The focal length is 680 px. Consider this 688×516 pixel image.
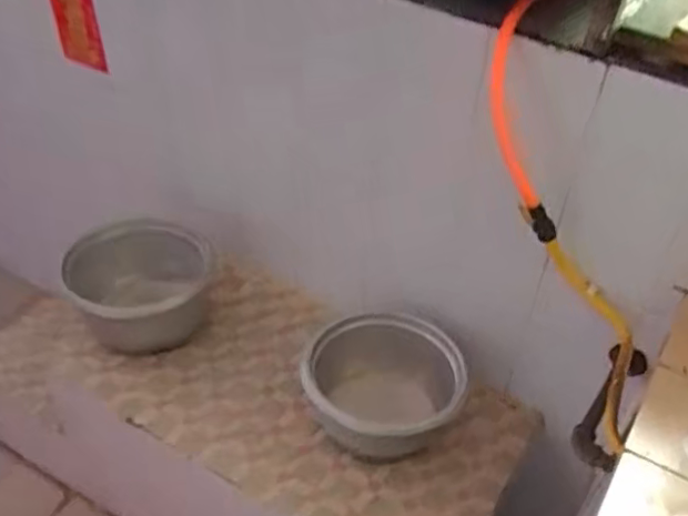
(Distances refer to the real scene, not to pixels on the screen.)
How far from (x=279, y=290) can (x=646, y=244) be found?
28.51 inches

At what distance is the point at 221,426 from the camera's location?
1119 mm

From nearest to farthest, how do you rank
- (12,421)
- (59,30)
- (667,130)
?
(667,130) < (59,30) < (12,421)

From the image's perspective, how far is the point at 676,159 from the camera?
2.685ft

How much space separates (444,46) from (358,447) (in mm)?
609

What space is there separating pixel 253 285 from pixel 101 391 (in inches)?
14.66

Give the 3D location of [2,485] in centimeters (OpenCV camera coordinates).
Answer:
(-72.0, 48.6, 146.1)

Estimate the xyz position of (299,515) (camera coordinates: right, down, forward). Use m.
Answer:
(-0.067, 0.387, 0.993)

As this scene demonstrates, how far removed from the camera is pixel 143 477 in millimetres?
1425

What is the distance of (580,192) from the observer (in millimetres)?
907

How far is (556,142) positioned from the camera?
2.895ft

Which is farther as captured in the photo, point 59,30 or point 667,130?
point 59,30

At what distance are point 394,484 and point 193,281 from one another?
0.57 meters

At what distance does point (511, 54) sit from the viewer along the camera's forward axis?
0.83 metres

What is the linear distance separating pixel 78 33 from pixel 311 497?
35.25 inches

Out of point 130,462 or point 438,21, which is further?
point 130,462

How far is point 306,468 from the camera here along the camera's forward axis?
41.17 inches

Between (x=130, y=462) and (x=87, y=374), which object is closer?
(x=87, y=374)

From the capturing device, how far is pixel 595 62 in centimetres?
79.4

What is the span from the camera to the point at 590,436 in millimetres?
863

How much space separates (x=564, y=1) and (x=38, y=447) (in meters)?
1.32

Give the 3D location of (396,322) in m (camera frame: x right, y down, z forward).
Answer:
(0.094, 0.114, 1.179)

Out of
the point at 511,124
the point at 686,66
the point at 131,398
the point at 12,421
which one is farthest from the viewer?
the point at 12,421
